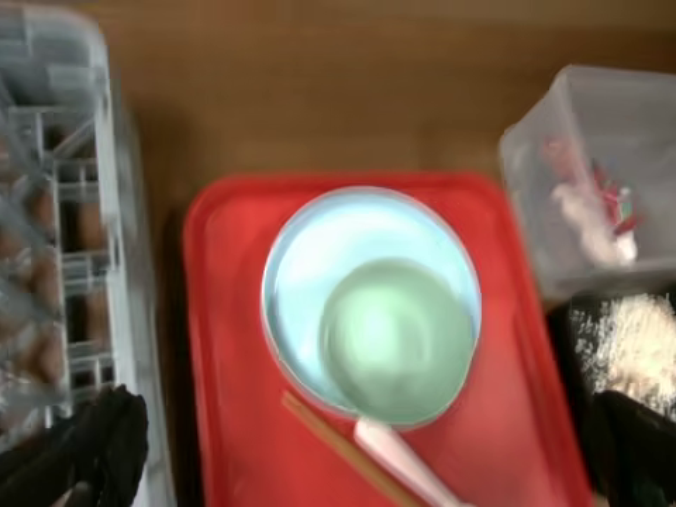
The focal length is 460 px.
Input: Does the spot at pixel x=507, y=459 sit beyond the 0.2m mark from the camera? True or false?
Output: True
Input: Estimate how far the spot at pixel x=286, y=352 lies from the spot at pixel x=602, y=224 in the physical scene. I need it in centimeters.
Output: 26.6cm
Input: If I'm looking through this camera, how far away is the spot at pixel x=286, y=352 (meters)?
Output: 0.344m
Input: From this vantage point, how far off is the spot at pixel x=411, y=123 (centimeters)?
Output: 45.3cm
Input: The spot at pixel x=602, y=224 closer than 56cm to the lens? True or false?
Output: True
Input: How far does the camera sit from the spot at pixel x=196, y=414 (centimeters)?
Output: 32.3cm
